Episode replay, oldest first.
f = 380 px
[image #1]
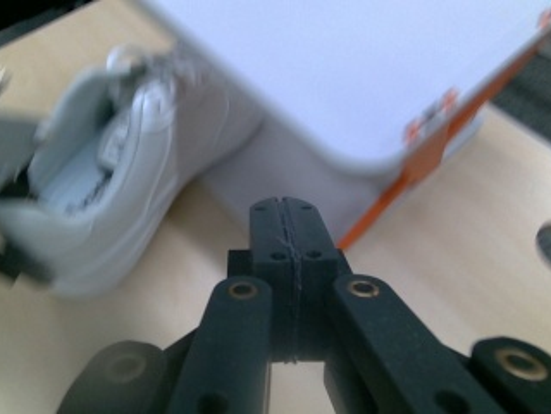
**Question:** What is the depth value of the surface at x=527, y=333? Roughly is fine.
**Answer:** About 31 cm

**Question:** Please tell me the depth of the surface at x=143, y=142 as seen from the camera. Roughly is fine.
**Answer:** About 22 cm

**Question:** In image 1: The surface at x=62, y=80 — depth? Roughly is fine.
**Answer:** About 39 cm

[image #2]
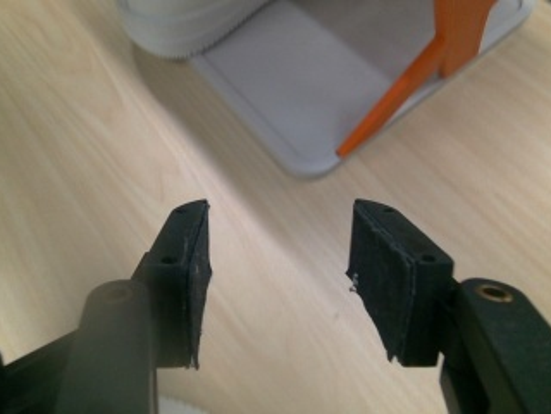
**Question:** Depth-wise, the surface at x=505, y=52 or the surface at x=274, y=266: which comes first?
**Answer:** The surface at x=274, y=266

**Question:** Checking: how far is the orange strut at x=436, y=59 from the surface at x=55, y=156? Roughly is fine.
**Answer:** About 28 cm

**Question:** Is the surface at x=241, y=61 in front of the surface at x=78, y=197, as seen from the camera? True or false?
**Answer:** False

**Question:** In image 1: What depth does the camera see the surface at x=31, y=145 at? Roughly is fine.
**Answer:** About 15 cm

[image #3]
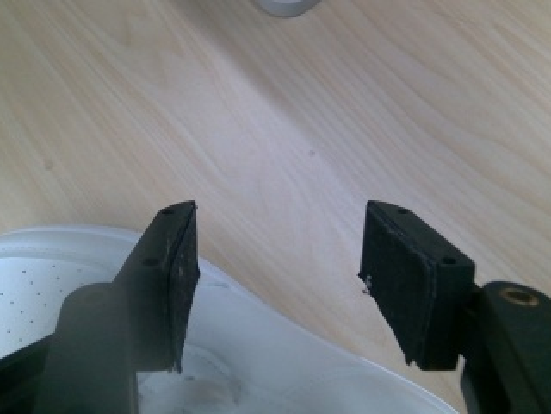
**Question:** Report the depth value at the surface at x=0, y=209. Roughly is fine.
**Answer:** About 22 cm

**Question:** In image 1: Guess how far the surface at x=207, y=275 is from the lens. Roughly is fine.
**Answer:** About 31 cm

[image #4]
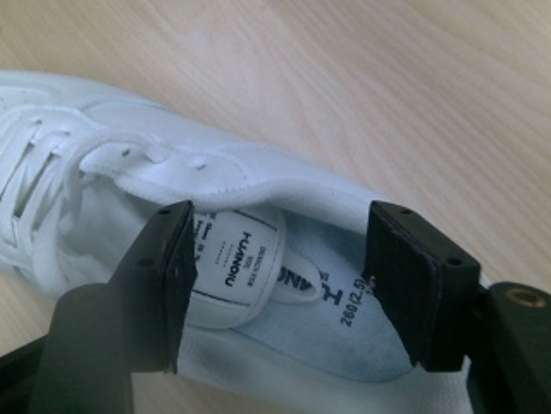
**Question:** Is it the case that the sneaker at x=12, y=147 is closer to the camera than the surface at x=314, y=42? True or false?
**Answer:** True

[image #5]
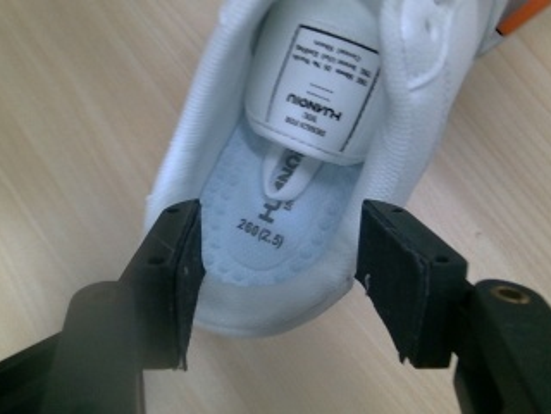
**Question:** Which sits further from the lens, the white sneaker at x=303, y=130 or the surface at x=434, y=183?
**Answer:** The surface at x=434, y=183

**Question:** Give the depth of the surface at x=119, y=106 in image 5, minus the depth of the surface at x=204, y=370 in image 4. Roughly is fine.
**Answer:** 6 cm

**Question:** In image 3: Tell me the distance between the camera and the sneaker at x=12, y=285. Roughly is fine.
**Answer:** About 15 cm

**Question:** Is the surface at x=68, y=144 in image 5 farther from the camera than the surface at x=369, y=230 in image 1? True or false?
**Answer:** False

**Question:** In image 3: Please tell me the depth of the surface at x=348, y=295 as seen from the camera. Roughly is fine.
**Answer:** About 21 cm

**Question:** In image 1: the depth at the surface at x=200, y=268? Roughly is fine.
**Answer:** About 31 cm

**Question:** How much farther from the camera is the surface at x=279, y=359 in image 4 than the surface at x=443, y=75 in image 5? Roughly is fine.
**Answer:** 3 cm

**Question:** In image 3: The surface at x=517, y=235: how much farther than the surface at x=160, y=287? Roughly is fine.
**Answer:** About 15 cm

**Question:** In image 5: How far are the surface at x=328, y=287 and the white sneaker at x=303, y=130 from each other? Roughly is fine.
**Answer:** About 6 cm

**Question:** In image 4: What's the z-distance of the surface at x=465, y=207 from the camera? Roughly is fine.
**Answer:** About 22 cm

